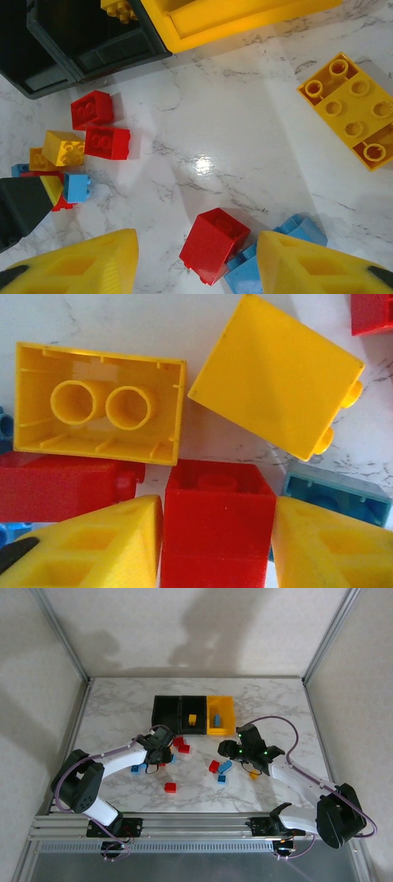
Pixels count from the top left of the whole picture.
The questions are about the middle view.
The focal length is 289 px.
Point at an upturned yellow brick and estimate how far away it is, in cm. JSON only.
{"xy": [97, 402], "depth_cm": 8.4}
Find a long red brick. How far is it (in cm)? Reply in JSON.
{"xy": [46, 487], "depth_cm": 7.9}
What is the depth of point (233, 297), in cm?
10.3
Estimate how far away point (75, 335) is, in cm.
10.2
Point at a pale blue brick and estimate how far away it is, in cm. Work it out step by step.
Position in the image: (340, 496)
Opposite edges: (285, 475), (390, 509)
Apparent size = √((390 − 285)² + (509 − 475)²) = 110 px
True size ≈ 3.5 cm
Distance = focal length × true size ÷ apparent size = 289 × 3.5 ÷ 110 = 9.2 cm
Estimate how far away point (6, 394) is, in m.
0.104
